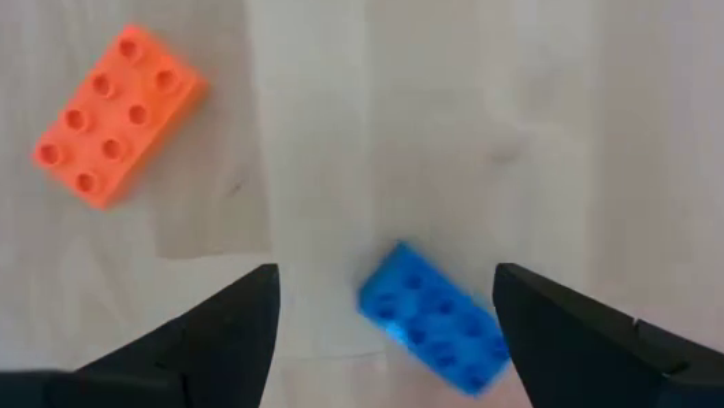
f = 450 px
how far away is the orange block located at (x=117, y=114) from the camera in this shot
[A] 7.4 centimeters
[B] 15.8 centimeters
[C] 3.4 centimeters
B
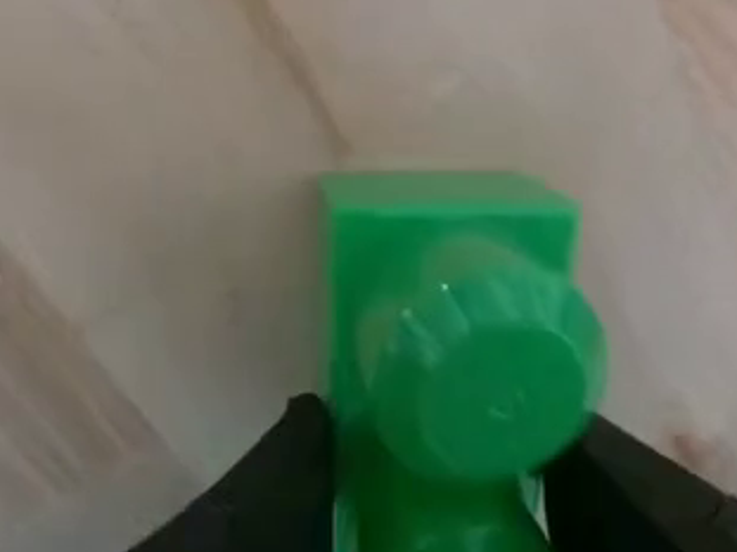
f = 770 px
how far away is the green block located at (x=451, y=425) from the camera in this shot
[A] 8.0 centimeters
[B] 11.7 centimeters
A
